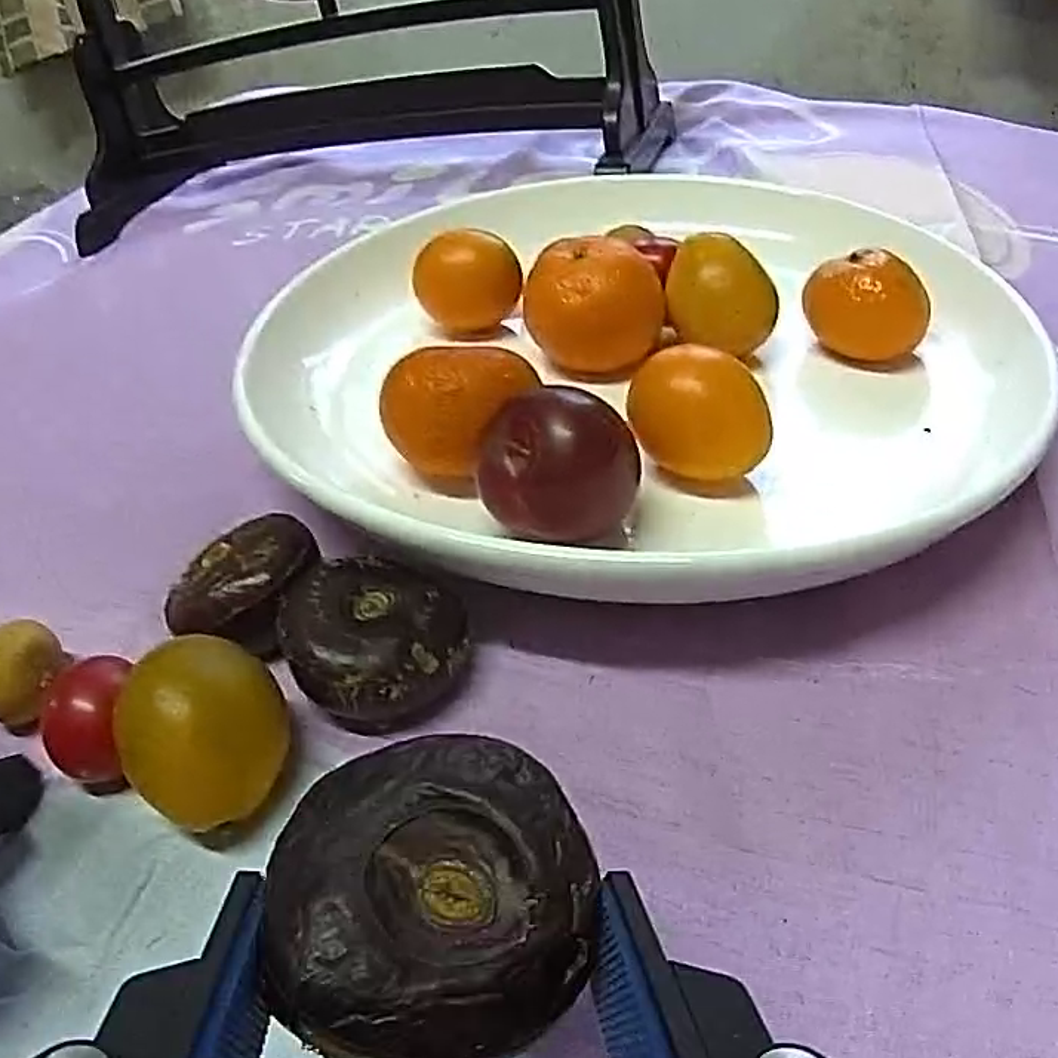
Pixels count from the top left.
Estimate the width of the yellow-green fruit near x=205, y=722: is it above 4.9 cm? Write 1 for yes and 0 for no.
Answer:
0
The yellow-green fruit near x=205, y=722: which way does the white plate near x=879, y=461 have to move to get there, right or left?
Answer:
left
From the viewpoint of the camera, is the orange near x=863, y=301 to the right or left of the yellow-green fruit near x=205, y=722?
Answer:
right
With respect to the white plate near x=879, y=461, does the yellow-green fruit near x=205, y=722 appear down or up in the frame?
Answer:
down
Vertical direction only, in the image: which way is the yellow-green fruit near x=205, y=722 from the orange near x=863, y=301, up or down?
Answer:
down
